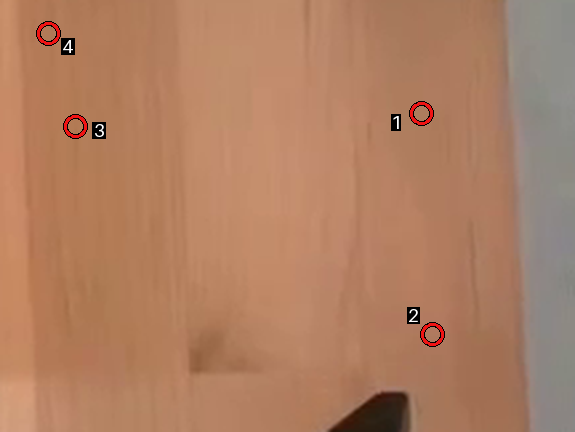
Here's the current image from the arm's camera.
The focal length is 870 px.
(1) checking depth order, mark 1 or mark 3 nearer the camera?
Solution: mark 1
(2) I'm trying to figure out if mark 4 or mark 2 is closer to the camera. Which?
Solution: mark 2
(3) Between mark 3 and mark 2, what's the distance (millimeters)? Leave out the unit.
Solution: 113
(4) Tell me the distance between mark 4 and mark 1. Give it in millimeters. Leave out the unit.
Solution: 107
